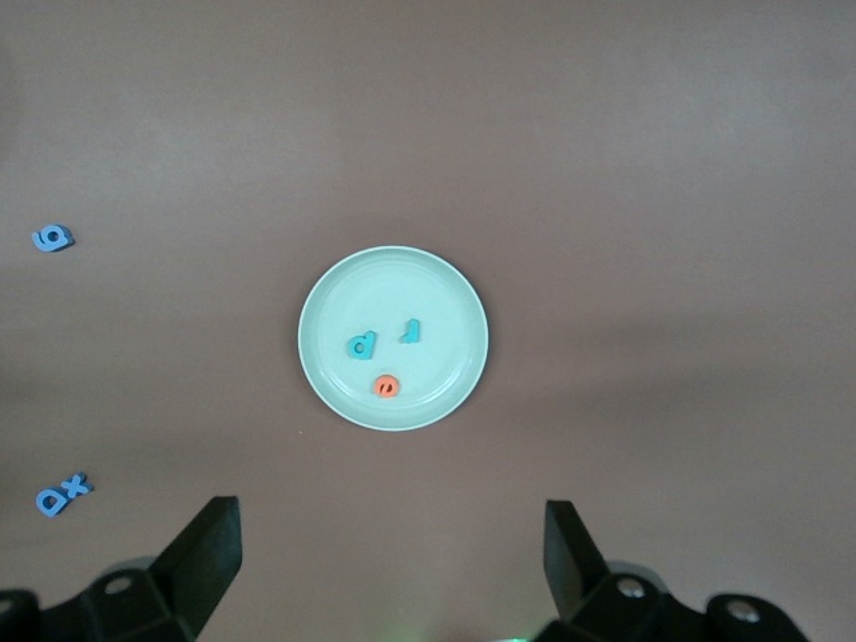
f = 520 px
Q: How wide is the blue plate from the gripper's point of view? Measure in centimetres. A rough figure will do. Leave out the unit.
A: 20
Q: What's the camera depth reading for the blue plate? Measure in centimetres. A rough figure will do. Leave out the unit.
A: 56
